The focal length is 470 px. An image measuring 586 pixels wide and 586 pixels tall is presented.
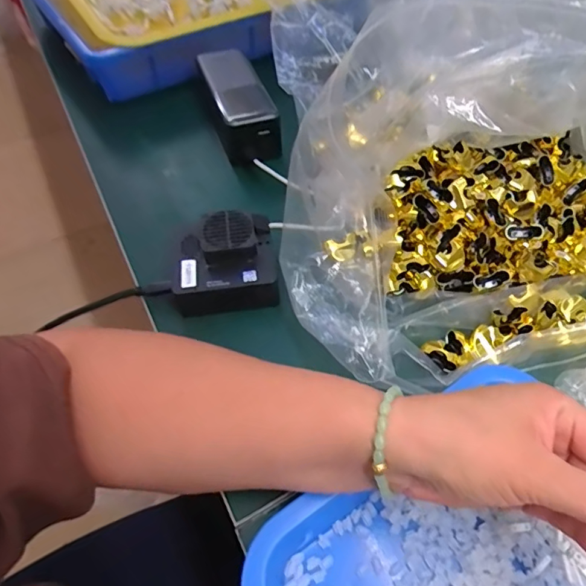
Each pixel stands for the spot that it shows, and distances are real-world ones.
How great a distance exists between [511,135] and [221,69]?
0.296 metres

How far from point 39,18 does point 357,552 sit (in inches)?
26.49

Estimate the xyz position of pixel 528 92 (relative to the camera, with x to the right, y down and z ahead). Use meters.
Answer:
(0.186, -0.159, 0.348)

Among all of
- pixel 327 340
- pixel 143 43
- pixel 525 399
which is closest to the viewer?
pixel 525 399

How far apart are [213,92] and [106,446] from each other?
329mm

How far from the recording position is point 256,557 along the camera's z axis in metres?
0.259

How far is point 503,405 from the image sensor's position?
0.738 ft

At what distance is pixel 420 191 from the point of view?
1.198 ft

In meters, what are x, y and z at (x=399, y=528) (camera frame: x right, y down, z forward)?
(0.066, 0.143, 0.283)

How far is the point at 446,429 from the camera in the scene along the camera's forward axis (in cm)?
22.5

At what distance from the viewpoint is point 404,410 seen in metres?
0.235

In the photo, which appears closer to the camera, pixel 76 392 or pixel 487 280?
pixel 76 392

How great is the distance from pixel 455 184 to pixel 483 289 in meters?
0.091

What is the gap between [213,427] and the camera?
0.259 metres

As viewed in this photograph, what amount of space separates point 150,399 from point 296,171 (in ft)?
0.590

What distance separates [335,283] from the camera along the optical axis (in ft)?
1.113

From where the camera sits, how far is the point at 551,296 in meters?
0.364

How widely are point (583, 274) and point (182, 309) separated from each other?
32.5cm

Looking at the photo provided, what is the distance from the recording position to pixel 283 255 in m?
0.354

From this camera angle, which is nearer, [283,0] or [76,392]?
[76,392]

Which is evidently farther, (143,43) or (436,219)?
(143,43)

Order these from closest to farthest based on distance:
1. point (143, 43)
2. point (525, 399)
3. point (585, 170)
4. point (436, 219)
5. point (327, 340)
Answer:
point (525, 399), point (327, 340), point (436, 219), point (585, 170), point (143, 43)

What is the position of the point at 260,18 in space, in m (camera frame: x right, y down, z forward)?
(-0.035, -0.311, 0.531)
